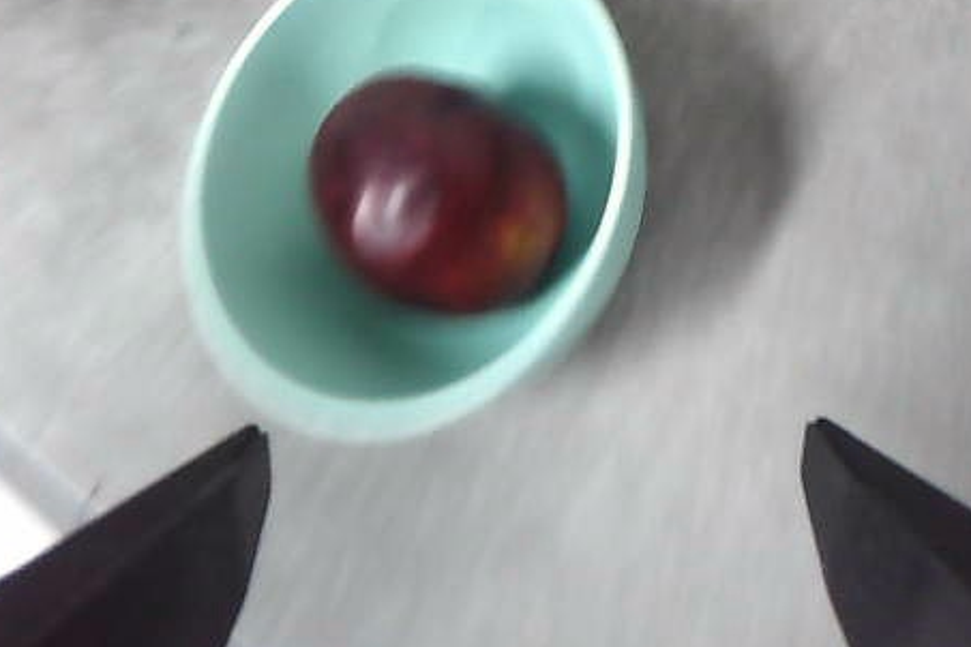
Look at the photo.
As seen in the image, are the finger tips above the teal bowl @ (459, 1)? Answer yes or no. No.
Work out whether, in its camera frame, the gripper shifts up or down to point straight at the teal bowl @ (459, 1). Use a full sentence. Judging by the wrist camera, the tool tip reaches alignment with the teal bowl @ (459, 1) by moving up.
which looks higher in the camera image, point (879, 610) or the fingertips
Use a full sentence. In the camera image, the fingertips appear higher than point (879, 610).
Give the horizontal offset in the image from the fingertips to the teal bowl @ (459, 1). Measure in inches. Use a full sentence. The left-right offset of the teal bowl @ (459, 1) with respect to the end effector is 0.8 in to the left.
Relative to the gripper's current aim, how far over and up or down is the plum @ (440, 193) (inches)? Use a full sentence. The in-plane displacement between the gripper axis and the plum @ (440, 193) amounts to 0.9 in to the left and 0.0 in up.
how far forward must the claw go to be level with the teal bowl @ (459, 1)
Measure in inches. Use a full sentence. The forward offset of the teal bowl @ (459, 1) from the gripper's fingertips along the gripper's axis is 6.4 in.
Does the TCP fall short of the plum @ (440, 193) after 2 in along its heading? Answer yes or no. yes
